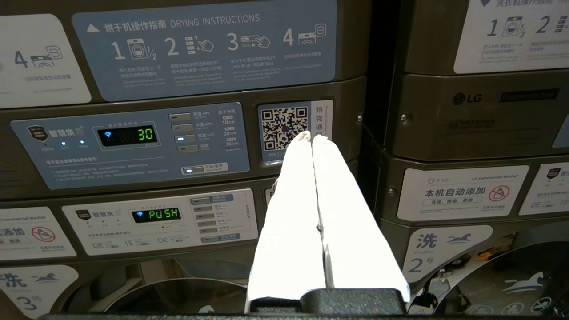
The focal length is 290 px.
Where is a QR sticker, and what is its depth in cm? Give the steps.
Location: (285, 120)
Endpoints: (262, 130), (307, 127)
Apparent size = √((307 − 262)² + (130 − 127)²) = 45 px
Actual size ≈ 6.2 cm
Depth = focal length × actual size ÷ apparent size = 290 × 6.2 ÷ 45 = 40.0 cm
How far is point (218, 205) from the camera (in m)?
0.449
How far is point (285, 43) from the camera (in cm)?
34.4
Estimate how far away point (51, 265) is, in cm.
50.2
